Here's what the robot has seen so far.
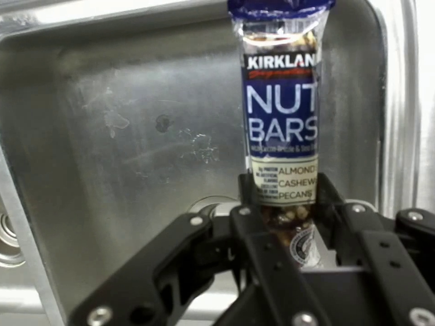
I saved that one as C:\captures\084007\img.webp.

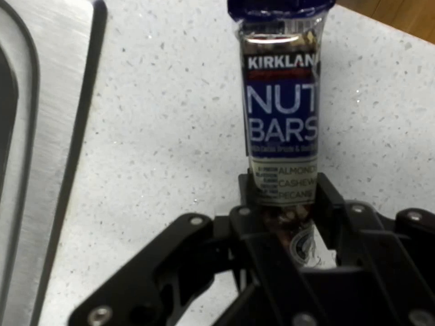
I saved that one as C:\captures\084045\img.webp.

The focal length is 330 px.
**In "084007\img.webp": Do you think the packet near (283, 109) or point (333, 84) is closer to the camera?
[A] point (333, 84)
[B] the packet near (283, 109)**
[B] the packet near (283, 109)

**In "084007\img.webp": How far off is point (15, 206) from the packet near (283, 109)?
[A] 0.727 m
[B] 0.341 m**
[B] 0.341 m

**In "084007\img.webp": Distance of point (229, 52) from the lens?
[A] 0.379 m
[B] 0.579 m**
[A] 0.379 m

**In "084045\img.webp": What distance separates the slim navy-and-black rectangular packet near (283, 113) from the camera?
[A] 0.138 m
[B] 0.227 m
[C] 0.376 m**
[A] 0.138 m

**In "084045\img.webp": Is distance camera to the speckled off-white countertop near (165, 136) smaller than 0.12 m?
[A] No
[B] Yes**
[A] No

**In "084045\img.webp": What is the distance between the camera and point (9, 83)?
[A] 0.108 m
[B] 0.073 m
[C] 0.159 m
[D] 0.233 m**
[D] 0.233 m

